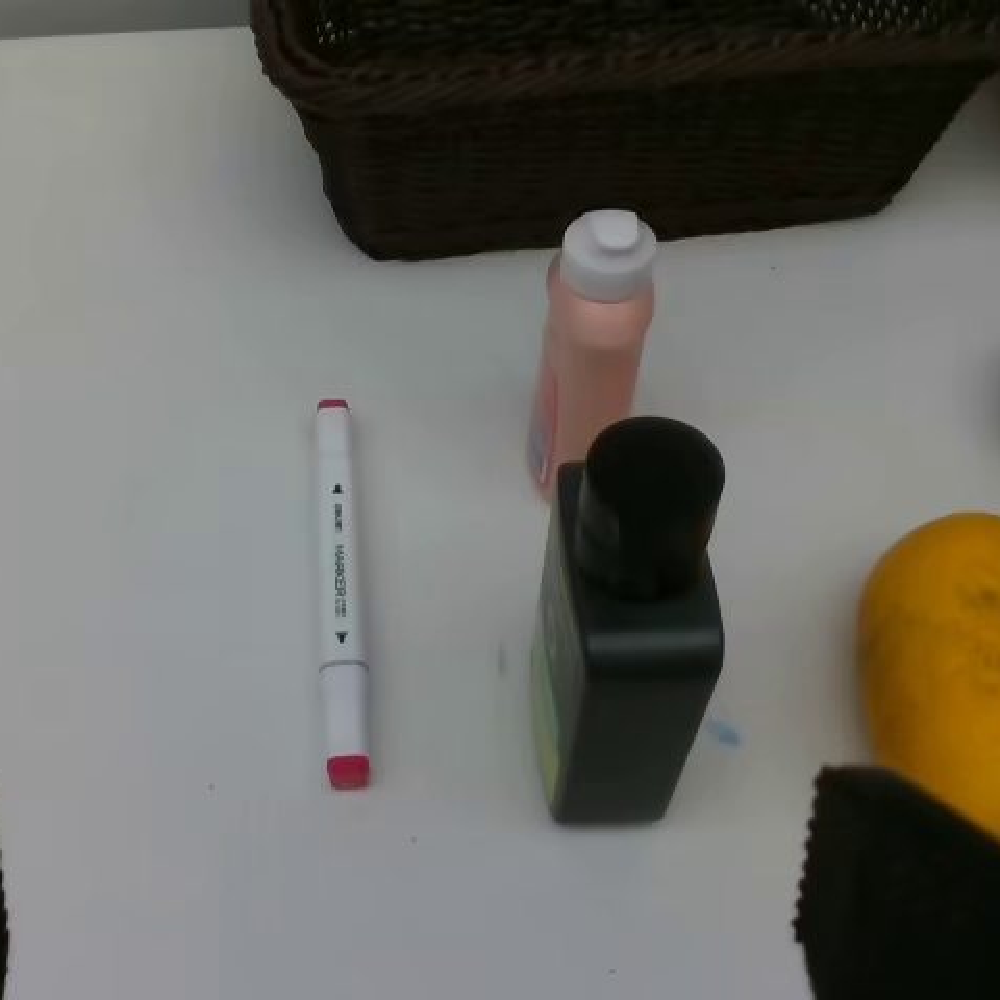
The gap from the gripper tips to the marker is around 29.2 centimetres.
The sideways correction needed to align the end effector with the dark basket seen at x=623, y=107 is 9.4 centimetres to the right.
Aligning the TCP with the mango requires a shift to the right.
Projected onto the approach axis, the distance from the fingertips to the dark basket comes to 38.0 centimetres.
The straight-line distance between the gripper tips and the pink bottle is 28.3 centimetres.
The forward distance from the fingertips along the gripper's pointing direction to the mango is 20.8 centimetres.
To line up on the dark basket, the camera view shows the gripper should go up.
